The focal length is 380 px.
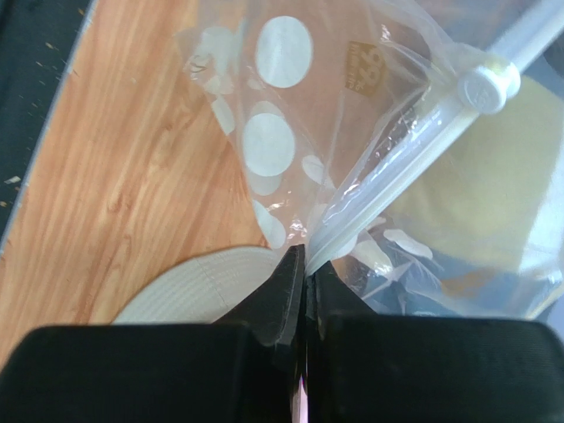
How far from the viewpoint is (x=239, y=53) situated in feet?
0.974

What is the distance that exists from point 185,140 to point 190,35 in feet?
0.262

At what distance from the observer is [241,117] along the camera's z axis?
0.309 m

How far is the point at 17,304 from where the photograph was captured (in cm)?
27.3

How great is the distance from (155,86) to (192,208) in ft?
0.336

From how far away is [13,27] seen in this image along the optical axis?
0.236m

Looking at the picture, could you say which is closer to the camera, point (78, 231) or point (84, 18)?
point (84, 18)

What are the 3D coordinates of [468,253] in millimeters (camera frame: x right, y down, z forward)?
(204, 46, 401)

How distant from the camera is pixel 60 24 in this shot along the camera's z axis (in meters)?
0.249

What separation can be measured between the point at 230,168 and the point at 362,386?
0.320 m

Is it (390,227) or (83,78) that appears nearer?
(83,78)

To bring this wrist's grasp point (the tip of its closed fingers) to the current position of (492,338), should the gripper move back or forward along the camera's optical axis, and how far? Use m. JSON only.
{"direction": "back", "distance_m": 0.117}

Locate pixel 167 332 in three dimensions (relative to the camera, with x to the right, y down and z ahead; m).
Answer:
(-0.010, 0.011, 0.035)

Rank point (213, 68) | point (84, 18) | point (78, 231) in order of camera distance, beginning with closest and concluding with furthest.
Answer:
point (84, 18), point (78, 231), point (213, 68)

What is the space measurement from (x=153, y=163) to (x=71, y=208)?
0.216 ft

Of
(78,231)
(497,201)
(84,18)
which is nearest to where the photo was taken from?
(84,18)

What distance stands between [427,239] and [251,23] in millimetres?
281

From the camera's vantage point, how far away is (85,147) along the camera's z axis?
27.2 cm

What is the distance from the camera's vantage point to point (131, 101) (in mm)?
281

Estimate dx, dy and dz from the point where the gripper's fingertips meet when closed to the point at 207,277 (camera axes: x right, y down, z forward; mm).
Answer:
(-71, 40, 181)

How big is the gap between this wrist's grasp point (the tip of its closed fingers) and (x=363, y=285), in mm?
298

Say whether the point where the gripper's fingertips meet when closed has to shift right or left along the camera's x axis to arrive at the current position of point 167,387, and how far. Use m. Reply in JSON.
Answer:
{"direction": "left", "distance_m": 0.018}

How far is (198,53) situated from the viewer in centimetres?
29.8

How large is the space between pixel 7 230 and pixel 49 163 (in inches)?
2.02

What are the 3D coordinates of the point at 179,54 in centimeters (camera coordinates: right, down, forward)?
(-7.7, -11.9, 29.1)

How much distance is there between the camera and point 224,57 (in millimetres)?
301

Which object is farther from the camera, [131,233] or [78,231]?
[131,233]
